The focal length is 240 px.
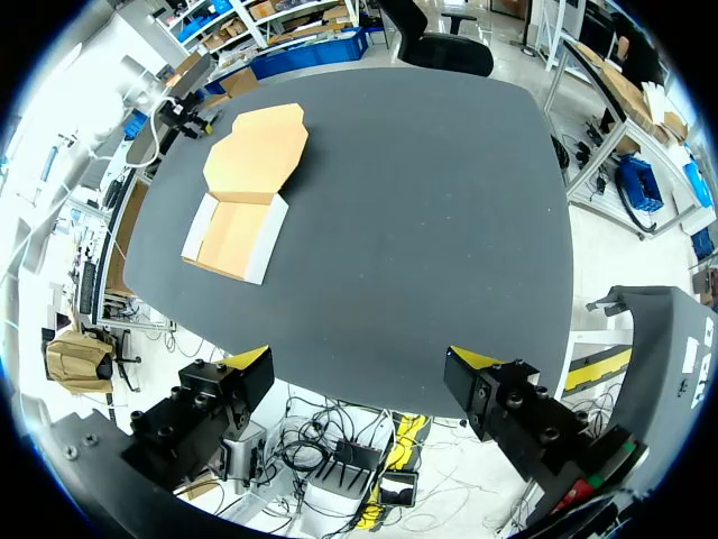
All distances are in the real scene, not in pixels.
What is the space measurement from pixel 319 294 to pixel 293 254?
0.257 feet

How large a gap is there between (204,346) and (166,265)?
1.069 metres

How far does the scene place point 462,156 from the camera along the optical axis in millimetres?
331

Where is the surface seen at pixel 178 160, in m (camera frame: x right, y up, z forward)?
(-0.611, 0.367, 0.550)

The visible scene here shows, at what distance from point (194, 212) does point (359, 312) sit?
457 mm

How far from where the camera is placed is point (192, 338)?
1.254 metres

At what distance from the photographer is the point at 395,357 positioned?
0.288 meters

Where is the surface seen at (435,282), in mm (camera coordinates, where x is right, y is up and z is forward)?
(97, -16, 299)

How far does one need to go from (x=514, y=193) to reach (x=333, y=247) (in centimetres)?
29.5

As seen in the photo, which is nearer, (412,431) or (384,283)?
(384,283)

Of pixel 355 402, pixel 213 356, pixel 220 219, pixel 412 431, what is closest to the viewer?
pixel 355 402

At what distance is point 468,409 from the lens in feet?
0.272

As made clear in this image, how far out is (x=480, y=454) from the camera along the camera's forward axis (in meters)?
0.762

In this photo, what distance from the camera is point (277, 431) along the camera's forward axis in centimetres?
90.4

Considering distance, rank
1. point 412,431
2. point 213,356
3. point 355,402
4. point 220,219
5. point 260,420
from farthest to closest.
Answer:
point 213,356 > point 260,420 > point 412,431 > point 220,219 > point 355,402

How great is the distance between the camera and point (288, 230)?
1.203 feet

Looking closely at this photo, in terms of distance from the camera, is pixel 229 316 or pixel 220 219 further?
pixel 220 219

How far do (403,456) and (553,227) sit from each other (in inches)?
43.13

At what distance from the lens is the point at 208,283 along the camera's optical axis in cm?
38.6

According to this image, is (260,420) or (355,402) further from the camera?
(260,420)

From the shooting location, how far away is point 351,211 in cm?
34.9

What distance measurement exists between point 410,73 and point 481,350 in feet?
1.933

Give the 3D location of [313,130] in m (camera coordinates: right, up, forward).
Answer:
(-0.097, 0.282, 0.414)
